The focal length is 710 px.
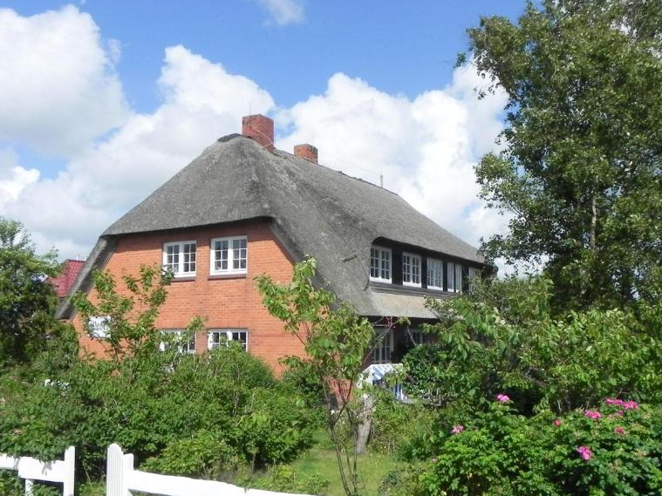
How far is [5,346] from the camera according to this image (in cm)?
1897

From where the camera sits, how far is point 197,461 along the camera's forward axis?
873 cm

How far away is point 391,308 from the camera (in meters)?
19.0

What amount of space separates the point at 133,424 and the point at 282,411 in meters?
2.48

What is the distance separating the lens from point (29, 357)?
19.3 meters

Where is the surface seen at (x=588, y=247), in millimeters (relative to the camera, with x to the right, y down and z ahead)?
(5302, -21, 14331)

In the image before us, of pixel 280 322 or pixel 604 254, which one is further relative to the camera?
pixel 280 322

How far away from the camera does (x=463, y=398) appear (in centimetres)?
684

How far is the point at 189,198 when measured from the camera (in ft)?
68.7

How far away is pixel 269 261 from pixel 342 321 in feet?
36.8

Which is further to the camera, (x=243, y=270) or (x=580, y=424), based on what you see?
(x=243, y=270)

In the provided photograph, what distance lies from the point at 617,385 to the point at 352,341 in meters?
2.73

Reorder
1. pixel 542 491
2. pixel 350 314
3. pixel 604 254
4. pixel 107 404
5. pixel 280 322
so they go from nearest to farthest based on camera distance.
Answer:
pixel 542 491 < pixel 350 314 < pixel 107 404 < pixel 604 254 < pixel 280 322

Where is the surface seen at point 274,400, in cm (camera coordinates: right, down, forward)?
(-93, 251, 1161)

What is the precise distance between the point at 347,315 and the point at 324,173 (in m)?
19.1

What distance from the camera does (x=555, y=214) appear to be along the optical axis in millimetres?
14958

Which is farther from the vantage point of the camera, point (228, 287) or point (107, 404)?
point (228, 287)

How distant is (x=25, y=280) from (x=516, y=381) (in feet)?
52.9

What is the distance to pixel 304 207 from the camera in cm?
2081

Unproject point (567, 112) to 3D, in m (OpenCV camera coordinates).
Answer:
(5.02, -2.89, 14.92)

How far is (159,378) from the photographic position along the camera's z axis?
11.0 m

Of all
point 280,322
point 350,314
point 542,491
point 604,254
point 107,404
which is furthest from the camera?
point 280,322

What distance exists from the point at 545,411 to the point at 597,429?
29.0 inches
